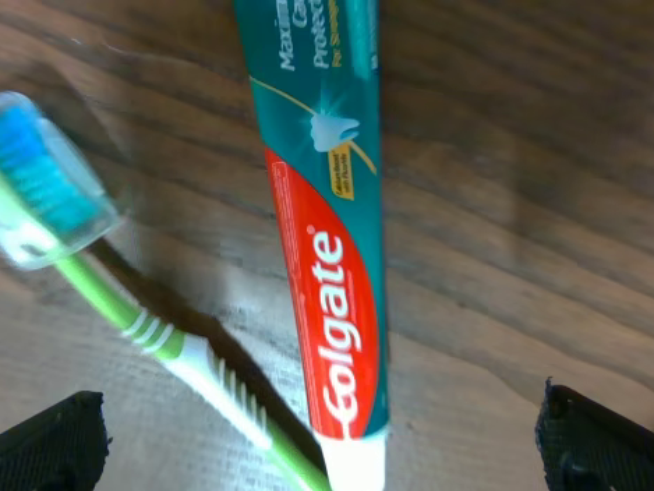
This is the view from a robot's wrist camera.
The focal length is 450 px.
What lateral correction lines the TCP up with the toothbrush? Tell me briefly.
Maybe 6.5 cm to the left.
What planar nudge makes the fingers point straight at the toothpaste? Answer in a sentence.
Jog 0.0 cm to the left and 7.1 cm up.
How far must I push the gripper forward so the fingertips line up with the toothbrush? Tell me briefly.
The toothbrush: 2.5 cm.
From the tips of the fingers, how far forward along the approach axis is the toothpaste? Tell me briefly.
Around 2.9 cm to go.
